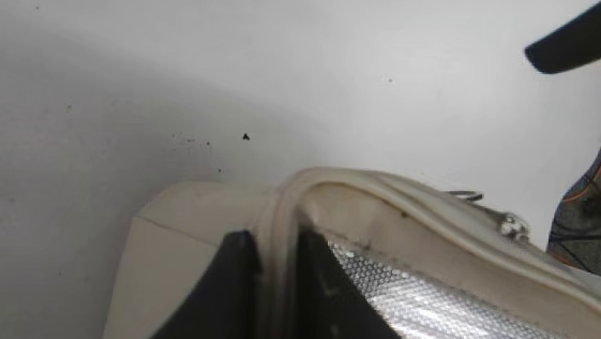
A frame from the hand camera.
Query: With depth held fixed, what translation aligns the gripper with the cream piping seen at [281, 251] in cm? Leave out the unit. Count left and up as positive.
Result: (-0.1, 1.4)
